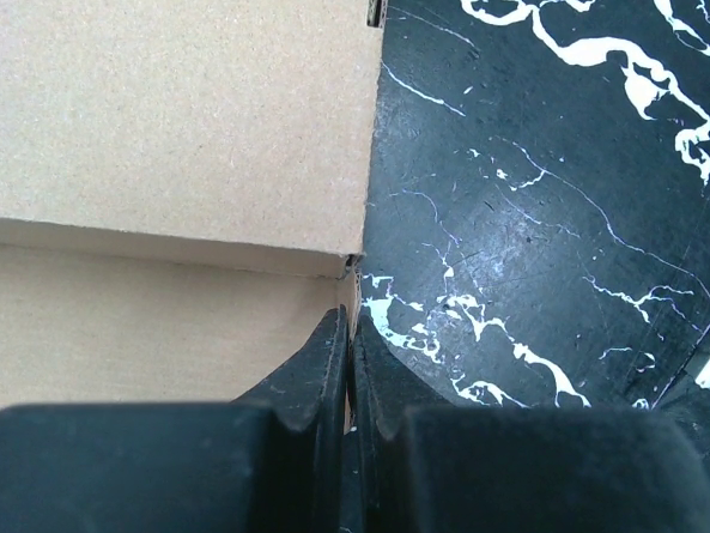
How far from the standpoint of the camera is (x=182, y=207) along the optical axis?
11.4cm

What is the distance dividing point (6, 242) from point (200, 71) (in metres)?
0.103

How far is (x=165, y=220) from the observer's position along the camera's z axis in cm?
11.3

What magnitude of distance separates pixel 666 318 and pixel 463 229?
88mm

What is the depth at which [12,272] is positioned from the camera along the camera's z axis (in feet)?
0.549

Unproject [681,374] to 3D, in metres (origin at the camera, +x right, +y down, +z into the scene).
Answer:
(0.130, 0.043, 0.185)

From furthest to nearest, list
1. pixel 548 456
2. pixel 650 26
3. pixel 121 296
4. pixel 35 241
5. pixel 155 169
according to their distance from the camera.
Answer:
pixel 650 26
pixel 121 296
pixel 35 241
pixel 155 169
pixel 548 456

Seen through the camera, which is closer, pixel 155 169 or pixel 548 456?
pixel 548 456

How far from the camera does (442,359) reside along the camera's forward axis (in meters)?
0.179

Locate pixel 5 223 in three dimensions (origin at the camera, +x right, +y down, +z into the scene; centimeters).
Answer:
(-9.1, -1.1, 12.1)

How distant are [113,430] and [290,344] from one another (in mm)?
139

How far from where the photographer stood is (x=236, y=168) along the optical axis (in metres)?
0.115

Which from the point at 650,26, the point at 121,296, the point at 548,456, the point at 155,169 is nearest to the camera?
the point at 548,456

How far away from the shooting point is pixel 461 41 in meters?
0.188

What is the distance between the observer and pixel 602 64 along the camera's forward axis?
7.48 inches

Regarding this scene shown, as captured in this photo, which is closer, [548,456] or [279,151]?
[548,456]

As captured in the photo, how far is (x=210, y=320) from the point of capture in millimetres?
169

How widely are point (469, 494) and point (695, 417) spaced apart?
0.677ft

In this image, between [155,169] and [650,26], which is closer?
[155,169]

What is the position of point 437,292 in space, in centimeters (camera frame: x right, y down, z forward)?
(3.2, 1.0, 18.1)

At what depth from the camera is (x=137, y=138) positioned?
0.374 ft

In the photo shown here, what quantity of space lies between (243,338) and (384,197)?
0.075 metres

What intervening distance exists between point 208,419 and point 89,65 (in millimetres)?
115
